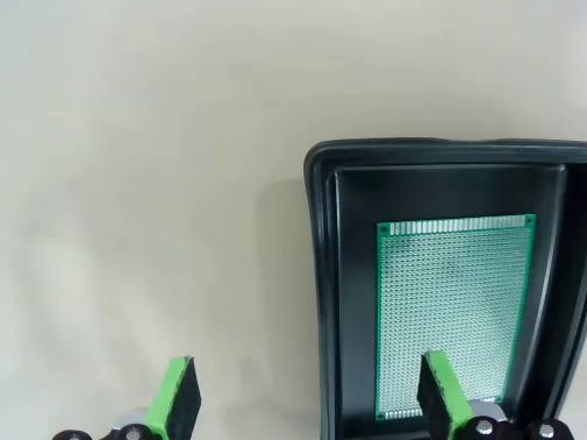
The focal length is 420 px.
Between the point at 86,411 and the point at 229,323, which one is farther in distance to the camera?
the point at 86,411

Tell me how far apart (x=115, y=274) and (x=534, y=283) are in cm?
21.5

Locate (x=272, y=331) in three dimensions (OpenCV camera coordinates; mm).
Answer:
(-11, 55, 204)

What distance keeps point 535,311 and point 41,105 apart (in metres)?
0.274

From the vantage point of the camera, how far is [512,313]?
0.646 ft

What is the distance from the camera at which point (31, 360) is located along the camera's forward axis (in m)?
0.218

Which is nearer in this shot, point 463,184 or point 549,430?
point 549,430

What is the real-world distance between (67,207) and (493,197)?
204mm

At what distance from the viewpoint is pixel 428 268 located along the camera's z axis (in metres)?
0.190

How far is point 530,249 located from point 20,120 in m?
0.262

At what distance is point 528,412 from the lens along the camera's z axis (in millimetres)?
205

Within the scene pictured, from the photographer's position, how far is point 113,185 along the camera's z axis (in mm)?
183

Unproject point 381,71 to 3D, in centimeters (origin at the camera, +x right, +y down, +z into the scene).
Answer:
(3.7, -6.2, 16.5)

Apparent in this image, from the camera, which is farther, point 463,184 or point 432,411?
point 463,184

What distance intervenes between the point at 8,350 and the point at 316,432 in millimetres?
203

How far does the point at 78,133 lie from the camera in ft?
0.575

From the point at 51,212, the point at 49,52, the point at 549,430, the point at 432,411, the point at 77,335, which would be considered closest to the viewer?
the point at 549,430

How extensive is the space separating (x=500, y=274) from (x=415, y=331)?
5.2 centimetres

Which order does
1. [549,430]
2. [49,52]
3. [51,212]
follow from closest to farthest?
[549,430]
[49,52]
[51,212]

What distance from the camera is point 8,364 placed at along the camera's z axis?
0.221 meters

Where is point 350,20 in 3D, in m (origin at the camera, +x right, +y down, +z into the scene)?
(0.023, -0.083, 0.159)

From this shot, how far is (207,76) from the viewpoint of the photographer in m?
0.167

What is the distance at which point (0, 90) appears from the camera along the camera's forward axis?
16.8cm
